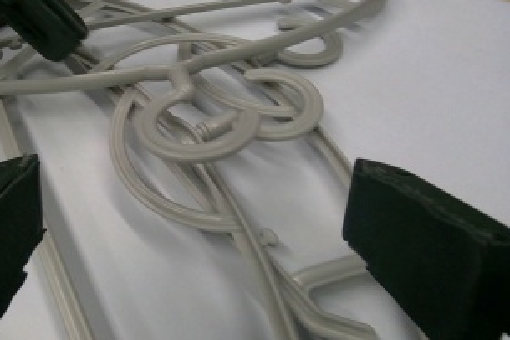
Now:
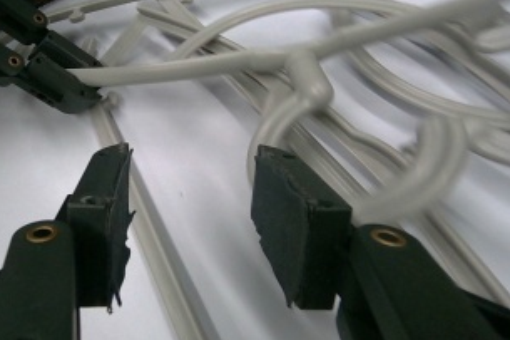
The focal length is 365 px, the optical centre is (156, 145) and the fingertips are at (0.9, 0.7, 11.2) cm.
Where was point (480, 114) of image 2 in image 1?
[262, 108]
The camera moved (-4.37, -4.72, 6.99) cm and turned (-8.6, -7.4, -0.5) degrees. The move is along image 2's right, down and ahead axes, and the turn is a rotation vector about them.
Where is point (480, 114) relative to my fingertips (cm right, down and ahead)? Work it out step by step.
Match in image 1: (262, 108)
Lens distortion: small
Without the rotation = (262, 108) rotated by (8.6, 7.4, 0.5) degrees = (320, 49)
Shift in x = 320 − 480 = -160 px
Pixels from centre = 320 − 156 = 164 px
Depth = (focal length × move right − pixels from centre × move ahead) / shift = (365 × (-4.37) − 164 × 6.99) / (-160) = (-1595.05 − 1146.36) / (-160) = -2741.41 / (-160) = 17.1 cm
Right of the camera ≈ 15.4 cm
Down from the camera ≈ -1.5 cm
From the fingertips = (right, down, depth) − fingertips = (15.4, -1.5, 17.1) − (0.9, 0.7, 11.2) = (14.5, -2.2, 5.9) cm
Would the fingertips close on that exact spot? no
